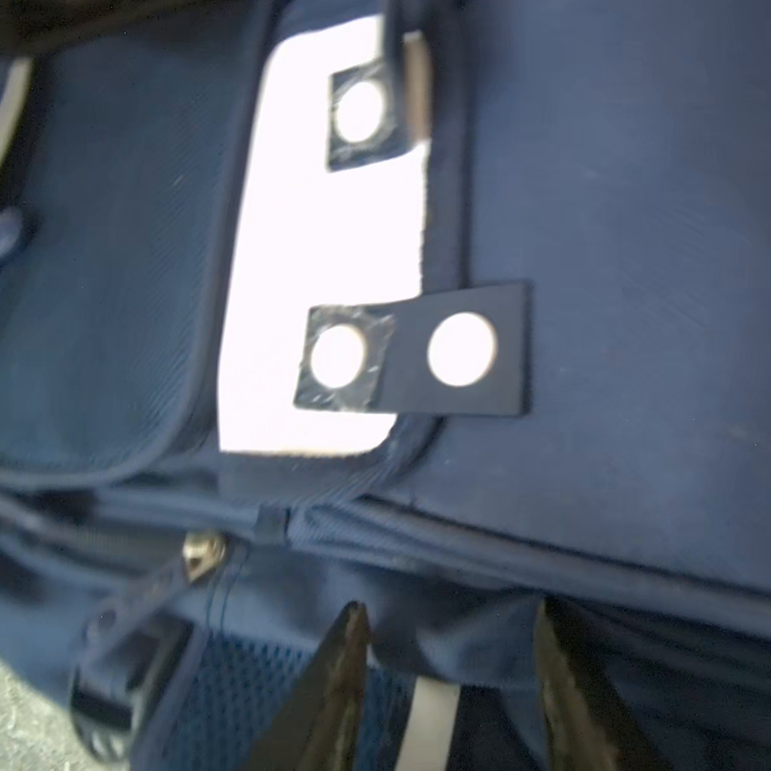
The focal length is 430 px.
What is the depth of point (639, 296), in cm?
8.1
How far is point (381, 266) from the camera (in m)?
0.10
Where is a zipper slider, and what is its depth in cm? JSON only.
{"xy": [128, 608], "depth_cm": 10.9}
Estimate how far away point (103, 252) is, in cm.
12.9
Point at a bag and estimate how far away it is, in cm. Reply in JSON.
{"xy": [732, 178], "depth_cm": 7.8}
